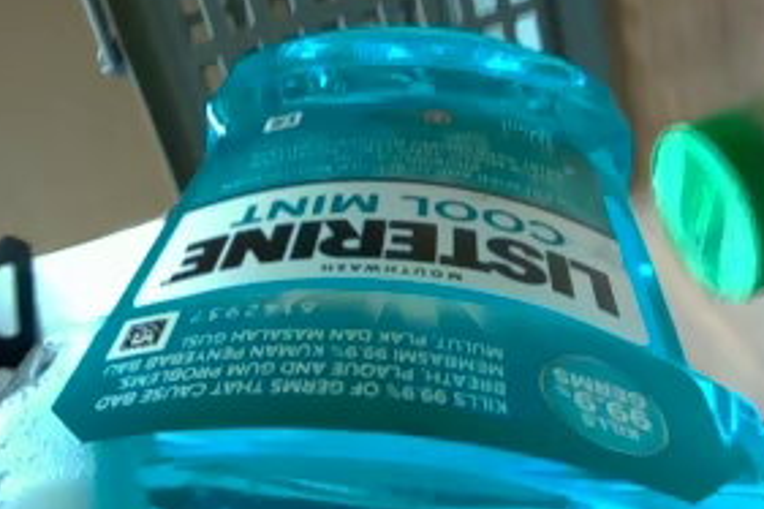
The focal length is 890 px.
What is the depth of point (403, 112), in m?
0.109
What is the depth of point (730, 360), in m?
0.516
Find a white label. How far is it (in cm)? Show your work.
Location: (341, 232)
Edge pixels: (169, 236), (625, 271)
Apparent size = √((625 − 169)² + (271 − 236)²) = 457 px
Physical size ≈ 4.7 cm
Distance from the camera = focal length × physical size ÷ apparent size = 890 × 4.7 ÷ 457 = 9.2 cm
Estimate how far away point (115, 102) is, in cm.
87.1
